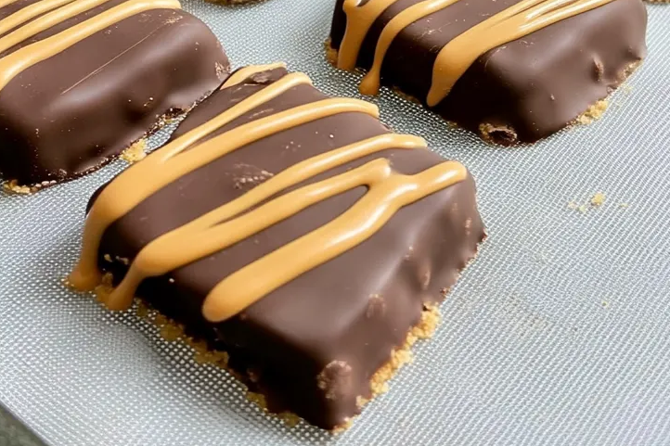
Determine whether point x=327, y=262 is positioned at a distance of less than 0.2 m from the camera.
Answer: nope
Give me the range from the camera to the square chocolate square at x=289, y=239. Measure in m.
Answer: 0.248 m
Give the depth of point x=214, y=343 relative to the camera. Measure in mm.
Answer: 250 mm
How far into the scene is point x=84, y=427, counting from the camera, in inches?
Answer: 9.5 in
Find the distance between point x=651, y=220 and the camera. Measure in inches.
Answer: 10.8 in
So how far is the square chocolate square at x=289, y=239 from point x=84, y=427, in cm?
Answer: 4.0 cm
